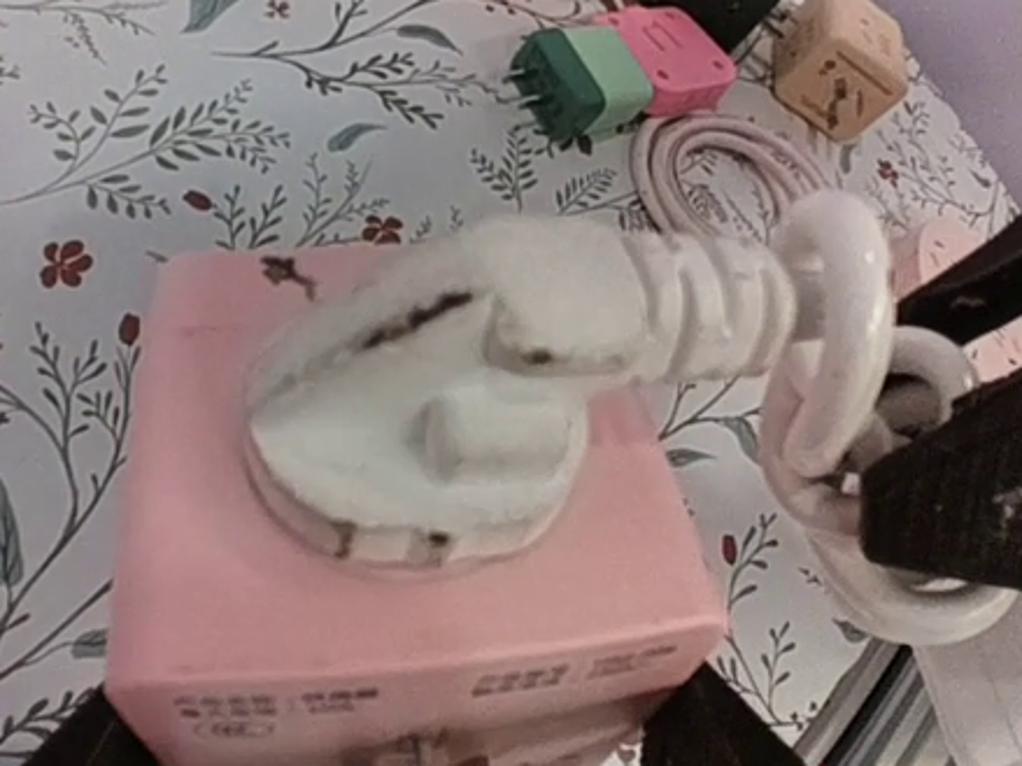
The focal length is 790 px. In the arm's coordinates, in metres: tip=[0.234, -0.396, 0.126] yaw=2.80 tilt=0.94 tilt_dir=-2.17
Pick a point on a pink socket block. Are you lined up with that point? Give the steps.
Pink socket block: at (687, 71)
Where the gripper would land, going straight down: (412, 693)
Offset right in the picture ≈ 0.160 m
Offset up in the picture ≈ 0.235 m
Picture right, in the arm's axes = (cos(yaw), sin(yaw)) = (cos(2.80), sin(2.80)) = (-0.942, 0.335)
Picture up, in the arm's axes = (-sin(yaw), cos(yaw)) = (-0.335, -0.942)
Move = offset right × picture right + offset up × picture up = 0.160 × (-0.942, 0.335) + 0.235 × (-0.335, -0.942) = (-0.229, -0.168) m
New position = tip + move = (0.234, -0.396) + (-0.229, -0.168) = (0.005, -0.564) m
Length of the move = √((-0.229)² + (-0.168)²) = 0.284 m
Lined up (within 0.02 m)? 0.284 ≥ 0.02, so no
